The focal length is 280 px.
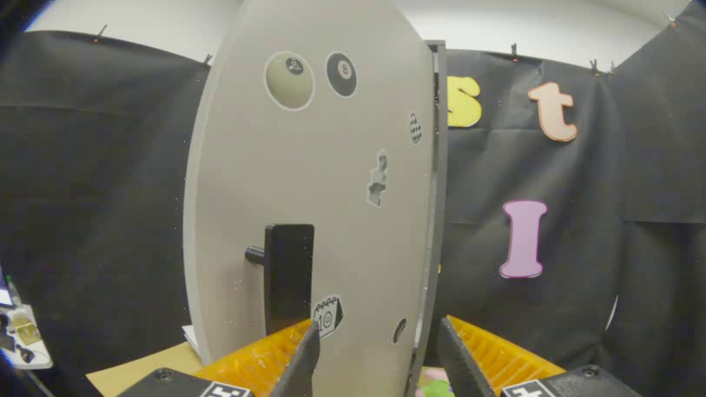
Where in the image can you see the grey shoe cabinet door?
[318, 183]

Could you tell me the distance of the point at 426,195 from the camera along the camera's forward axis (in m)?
0.422

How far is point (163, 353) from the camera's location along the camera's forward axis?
0.687 meters

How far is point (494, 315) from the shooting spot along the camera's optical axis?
33.49 inches

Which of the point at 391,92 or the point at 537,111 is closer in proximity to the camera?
the point at 391,92

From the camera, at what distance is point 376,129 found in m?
0.301

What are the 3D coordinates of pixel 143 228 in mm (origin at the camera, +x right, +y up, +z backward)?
(-876, -121, -948)

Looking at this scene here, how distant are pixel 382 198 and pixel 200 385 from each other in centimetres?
27.5

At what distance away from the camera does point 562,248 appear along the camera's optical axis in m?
0.777

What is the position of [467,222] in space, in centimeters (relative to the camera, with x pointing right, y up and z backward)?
(39.1, -9.1, -91.5)

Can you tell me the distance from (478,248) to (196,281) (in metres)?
0.926

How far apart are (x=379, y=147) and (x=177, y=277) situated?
121.6 cm

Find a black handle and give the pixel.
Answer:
[288, 274]

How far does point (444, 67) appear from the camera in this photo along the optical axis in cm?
43.2

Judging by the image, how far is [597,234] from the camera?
71.7cm

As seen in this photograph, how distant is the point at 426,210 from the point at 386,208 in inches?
4.72

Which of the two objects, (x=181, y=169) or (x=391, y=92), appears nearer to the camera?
(x=391, y=92)

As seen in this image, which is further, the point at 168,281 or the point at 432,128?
the point at 168,281

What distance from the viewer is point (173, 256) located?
106.3cm
